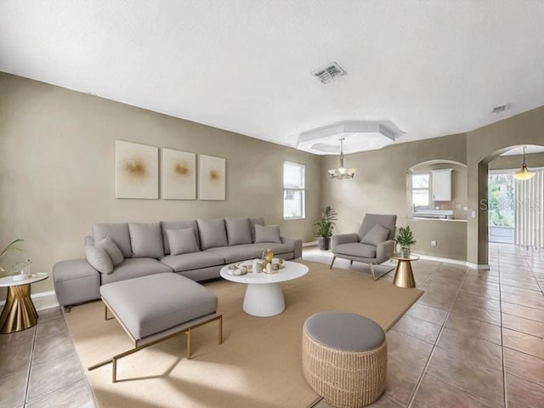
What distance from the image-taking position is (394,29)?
81.4 inches

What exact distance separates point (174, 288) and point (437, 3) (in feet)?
10.2

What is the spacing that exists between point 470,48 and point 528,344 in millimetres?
2775

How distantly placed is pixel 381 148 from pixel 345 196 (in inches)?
62.6

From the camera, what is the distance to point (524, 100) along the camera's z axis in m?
3.37

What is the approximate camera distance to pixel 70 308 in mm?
2713

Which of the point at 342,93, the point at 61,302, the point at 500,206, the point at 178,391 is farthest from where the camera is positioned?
the point at 500,206

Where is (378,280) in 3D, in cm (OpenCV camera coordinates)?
(175, 125, 391)

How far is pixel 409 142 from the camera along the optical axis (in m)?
5.75

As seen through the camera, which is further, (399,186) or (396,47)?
(399,186)

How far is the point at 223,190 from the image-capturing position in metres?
4.97

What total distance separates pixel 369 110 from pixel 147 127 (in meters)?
3.67

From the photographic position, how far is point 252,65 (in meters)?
2.65

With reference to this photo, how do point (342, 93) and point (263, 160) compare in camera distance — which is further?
point (263, 160)

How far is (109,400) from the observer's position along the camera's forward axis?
1.47m

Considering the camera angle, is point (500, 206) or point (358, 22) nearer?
point (358, 22)

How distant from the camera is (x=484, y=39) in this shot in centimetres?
217

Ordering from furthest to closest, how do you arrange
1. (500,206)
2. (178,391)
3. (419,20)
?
(500,206) → (419,20) → (178,391)

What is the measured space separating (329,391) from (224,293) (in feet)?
6.82

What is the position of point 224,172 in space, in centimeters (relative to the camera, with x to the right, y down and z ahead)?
(-99, -67, 500)

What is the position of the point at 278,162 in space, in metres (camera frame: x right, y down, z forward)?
(0.17, -1.07, 6.16)

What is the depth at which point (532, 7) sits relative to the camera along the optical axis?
1794mm

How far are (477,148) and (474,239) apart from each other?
1.78 meters
